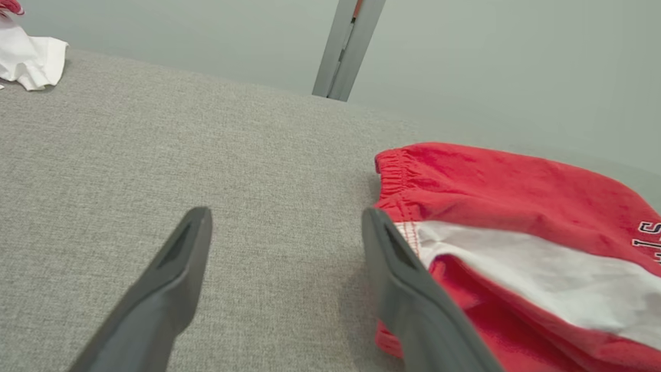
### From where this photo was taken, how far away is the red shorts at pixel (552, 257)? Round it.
8 inches

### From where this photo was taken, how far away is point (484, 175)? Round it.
12 inches

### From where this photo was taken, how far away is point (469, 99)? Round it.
32 inches

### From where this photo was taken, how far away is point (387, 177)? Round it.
10 inches

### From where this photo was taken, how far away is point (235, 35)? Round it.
25 inches

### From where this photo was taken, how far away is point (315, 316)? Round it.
7 inches

